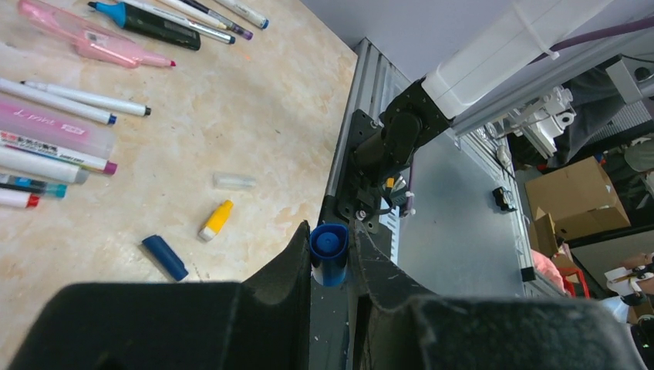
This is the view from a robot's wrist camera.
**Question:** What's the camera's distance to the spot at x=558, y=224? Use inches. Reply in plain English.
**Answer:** The estimated depth of the spot at x=558, y=224 from the camera is 134.4 inches.

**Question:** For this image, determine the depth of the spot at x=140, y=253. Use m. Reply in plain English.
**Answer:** The spot at x=140, y=253 has a depth from the camera of 0.252 meters.

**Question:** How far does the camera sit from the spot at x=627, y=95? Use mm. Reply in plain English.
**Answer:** The z-distance from the camera to the spot at x=627, y=95 is 727 millimeters.

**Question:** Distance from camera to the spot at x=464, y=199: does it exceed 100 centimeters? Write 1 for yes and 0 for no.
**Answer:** 0

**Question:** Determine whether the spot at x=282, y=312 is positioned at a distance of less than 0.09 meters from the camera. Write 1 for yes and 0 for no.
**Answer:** 1

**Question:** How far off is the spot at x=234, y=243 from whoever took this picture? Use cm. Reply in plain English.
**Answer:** Along the camera's viewing axis, the spot at x=234, y=243 is 30.7 centimeters out.

